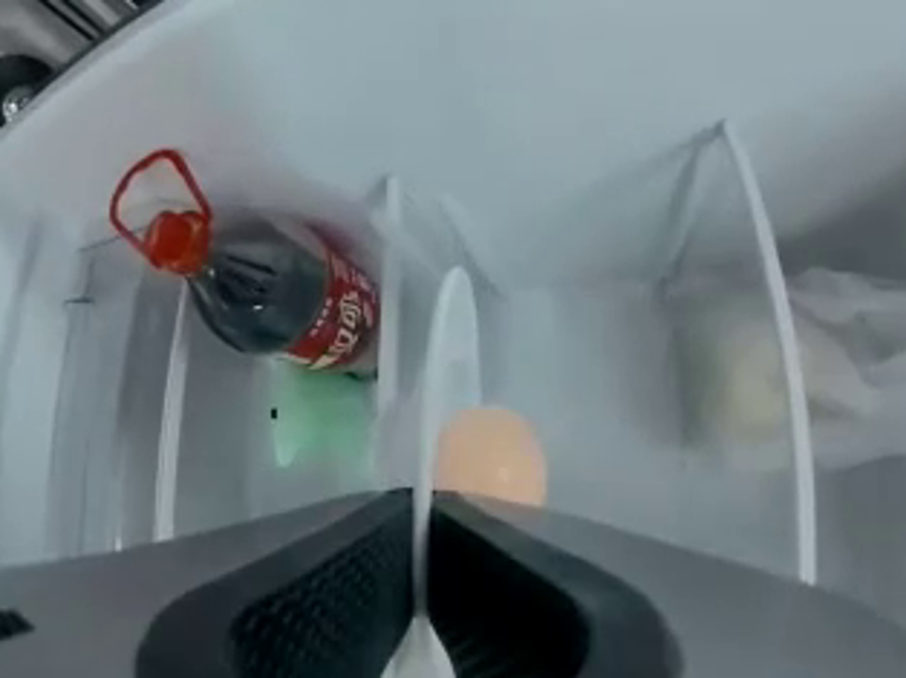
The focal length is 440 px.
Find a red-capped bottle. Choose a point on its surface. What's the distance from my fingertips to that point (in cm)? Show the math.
Where the fingertips would meet: pixel (409, 488), depth: about 10.7 cm
Red-capped bottle: pixel (275, 287), depth: about 28.3 cm
Ahead = object depth - fingertip depth = 28.3 - 10.7 = 17.6 cm
Right of the fingertips: about -10.1 cm
Down from the fingertips: about -5.1 cm
Total distance = sqrt(ahead^2 + right^2 + down^2) = sqrt(17.6^2 + (-10.1)^2 + (-5.1)^2) = 20.9 cm
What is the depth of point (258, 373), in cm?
35.7
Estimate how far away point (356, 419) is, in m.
0.465
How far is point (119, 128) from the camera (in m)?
0.216
